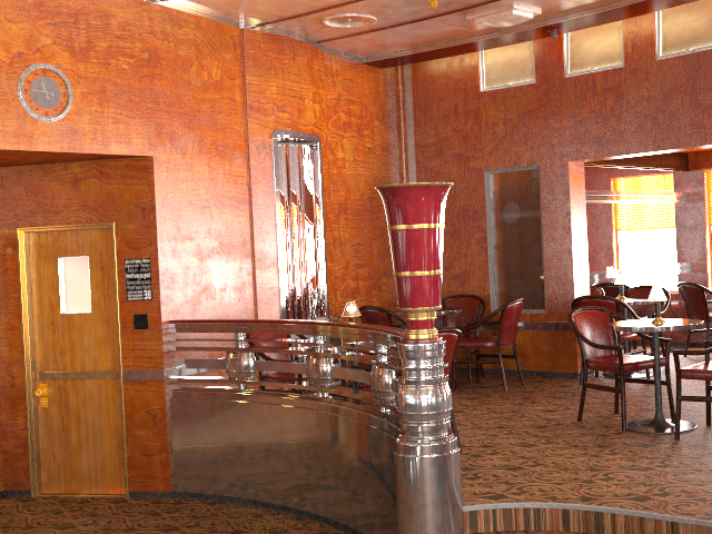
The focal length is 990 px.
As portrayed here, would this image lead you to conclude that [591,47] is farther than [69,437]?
Yes

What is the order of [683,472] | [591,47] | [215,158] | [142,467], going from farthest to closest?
1. [591,47]
2. [215,158]
3. [142,467]
4. [683,472]

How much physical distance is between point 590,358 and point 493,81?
3.76 meters

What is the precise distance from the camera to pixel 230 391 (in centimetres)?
699

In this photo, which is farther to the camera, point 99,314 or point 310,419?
point 99,314

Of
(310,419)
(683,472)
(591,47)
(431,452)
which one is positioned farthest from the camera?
(591,47)

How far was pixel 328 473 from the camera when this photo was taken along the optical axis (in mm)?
6190

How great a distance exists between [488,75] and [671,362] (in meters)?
3.49

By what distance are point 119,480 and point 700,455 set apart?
13.6 ft

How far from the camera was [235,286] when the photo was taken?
7926 millimetres

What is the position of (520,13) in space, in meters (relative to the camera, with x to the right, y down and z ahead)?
(1.33, -2.05, 7.89)

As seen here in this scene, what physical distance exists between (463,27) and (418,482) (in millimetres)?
4946

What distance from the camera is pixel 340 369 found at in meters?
6.18

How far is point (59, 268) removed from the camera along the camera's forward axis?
7.52 meters

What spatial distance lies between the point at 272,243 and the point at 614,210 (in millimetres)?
3808

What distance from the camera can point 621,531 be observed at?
4.69 m

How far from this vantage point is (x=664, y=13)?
27.4ft

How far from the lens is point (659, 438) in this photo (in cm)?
626

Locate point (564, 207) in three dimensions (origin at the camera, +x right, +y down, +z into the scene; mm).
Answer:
(1975, -564, 9219)

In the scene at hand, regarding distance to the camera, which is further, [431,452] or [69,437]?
[69,437]

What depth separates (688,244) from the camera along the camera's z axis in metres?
11.1

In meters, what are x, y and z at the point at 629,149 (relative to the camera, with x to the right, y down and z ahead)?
(2.44, -1.05, 8.66)

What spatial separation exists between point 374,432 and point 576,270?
167 inches
